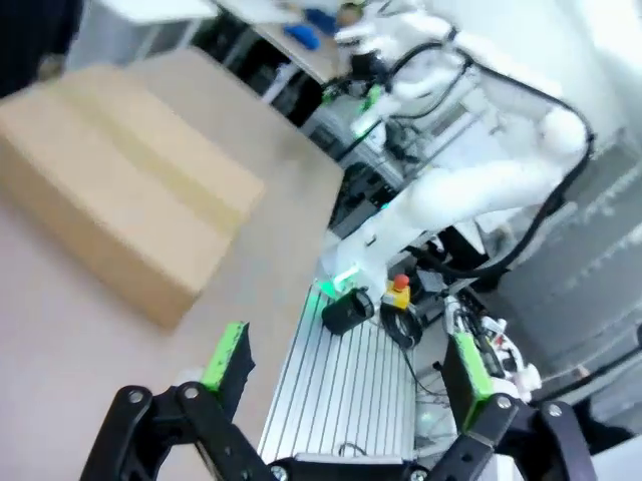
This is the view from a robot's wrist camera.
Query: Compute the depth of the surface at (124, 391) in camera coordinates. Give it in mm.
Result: 86 mm.
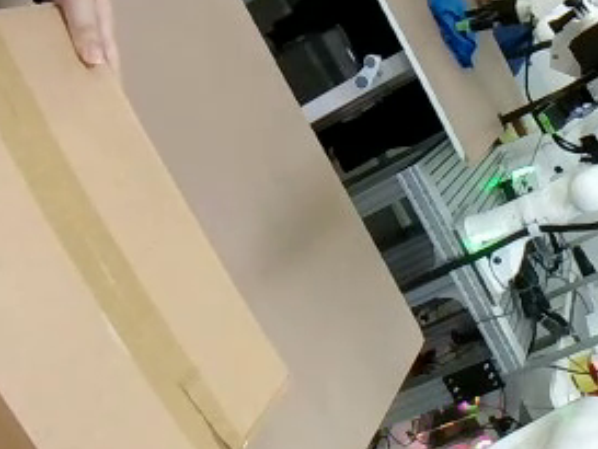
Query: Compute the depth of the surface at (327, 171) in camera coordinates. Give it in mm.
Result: 1090 mm.
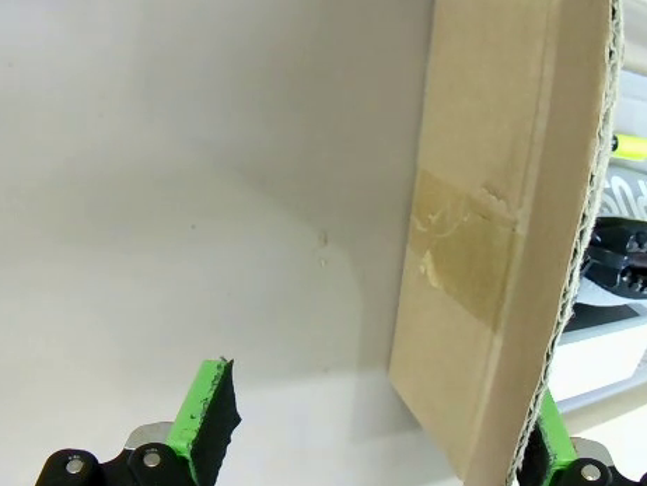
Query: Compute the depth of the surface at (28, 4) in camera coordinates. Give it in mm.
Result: 191 mm.
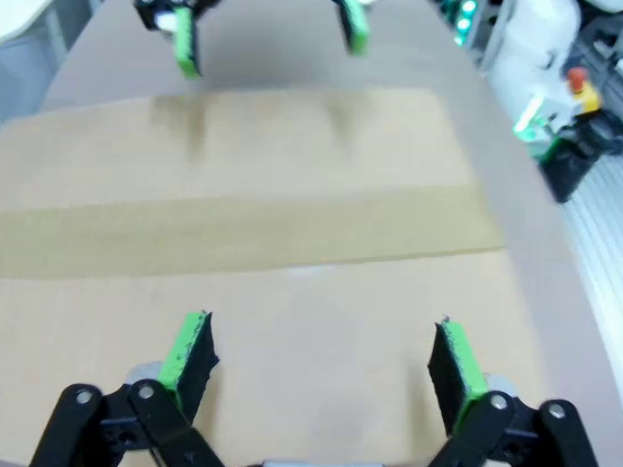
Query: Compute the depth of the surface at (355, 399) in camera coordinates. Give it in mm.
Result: 171 mm.
